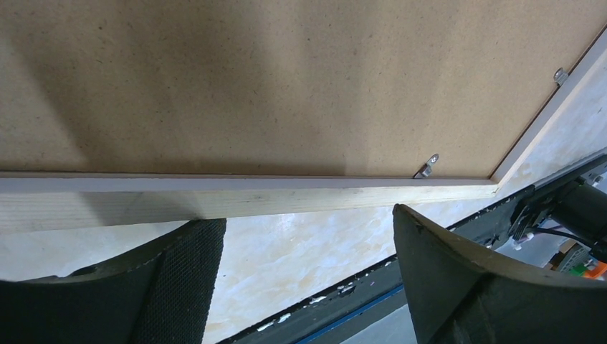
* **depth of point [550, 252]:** 67.1 centimetres
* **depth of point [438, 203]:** 26.7 centimetres
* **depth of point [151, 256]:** 8.5 centimetres
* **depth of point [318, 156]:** 15.1 centimetres
